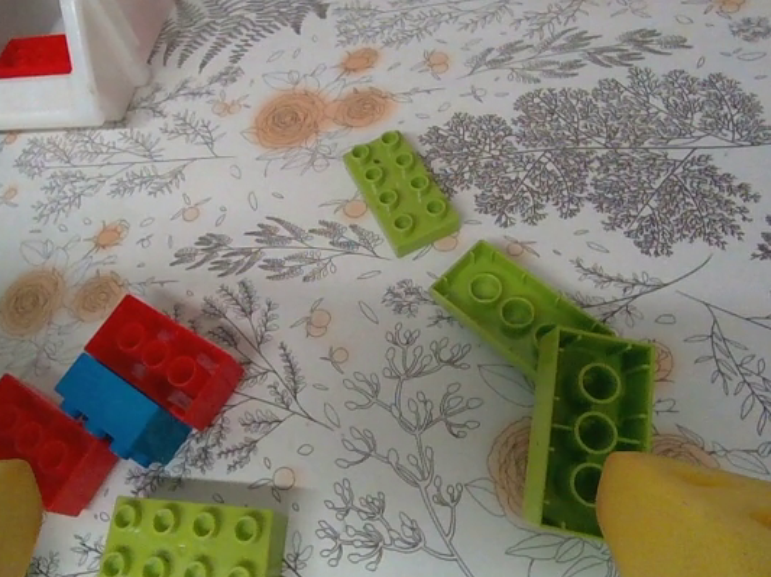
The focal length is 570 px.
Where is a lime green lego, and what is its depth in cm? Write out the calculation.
Location: (178, 550)
Edge pixels: (107, 542), (281, 562)
Apparent span = √((281 - 107)² + (562 - 542)²) = 175 px
Actual span ≈ 6.5 cm
Distance = focal length · actual span / apparent span = 570 · 6.5 / 175 = 21.2 cm
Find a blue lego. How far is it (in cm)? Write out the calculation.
Location: (145, 434)
Edge pixels: (64, 377), (172, 454)
Apparent span = √((172 - 64)² + (454 - 377)²) = 133 px
Actual span ≈ 5.5 cm
Distance = focal length · actual span / apparent span = 570 · 5.5 / 133 = 23.6 cm
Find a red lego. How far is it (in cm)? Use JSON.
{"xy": [16, 422], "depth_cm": 23.7}
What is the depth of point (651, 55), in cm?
28.0
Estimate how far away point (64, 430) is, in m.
0.229
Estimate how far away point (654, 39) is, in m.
0.284
